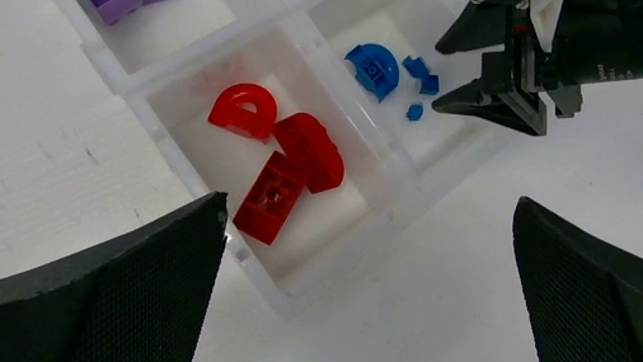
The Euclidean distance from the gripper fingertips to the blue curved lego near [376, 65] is 285 mm.
